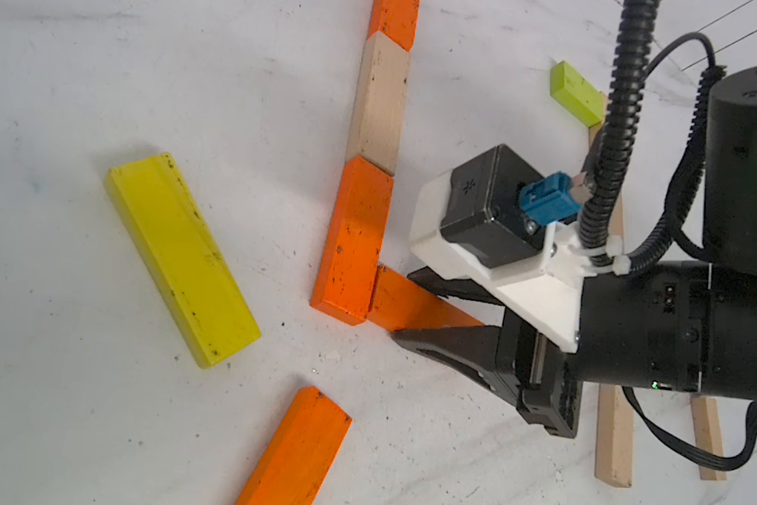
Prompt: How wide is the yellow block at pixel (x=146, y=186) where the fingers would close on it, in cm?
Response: ~3 cm

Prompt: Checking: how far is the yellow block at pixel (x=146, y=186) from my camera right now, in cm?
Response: ~22 cm

